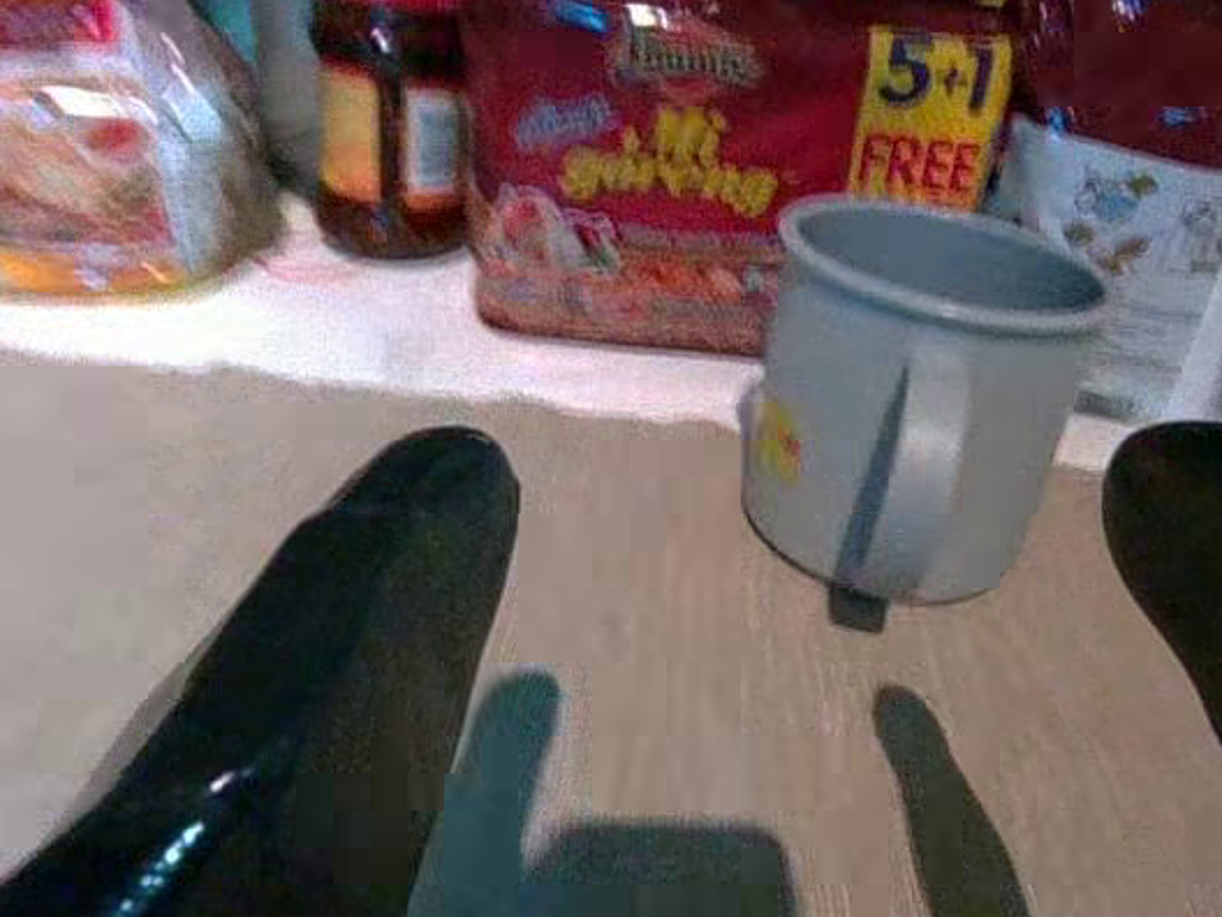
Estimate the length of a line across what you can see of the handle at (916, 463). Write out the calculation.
Physical size: about 5.4 cm
Edges: (890, 595), (941, 343)
Apparent size = sqrt((941 - 890)^2 + (595 - 343)^2) = 257 px
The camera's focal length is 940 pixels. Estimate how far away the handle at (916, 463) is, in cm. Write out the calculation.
Depth = focal length * physical size / apparent size = 940 * 5.4 / 257 = 19.8 cm
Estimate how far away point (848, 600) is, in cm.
22.7
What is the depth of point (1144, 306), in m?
0.313
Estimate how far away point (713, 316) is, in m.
0.327
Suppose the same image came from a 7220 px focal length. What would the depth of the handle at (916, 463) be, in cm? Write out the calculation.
Depth = focal length * physical size / apparent size = 7220 * 5.4 / 257 = 151.7 cm
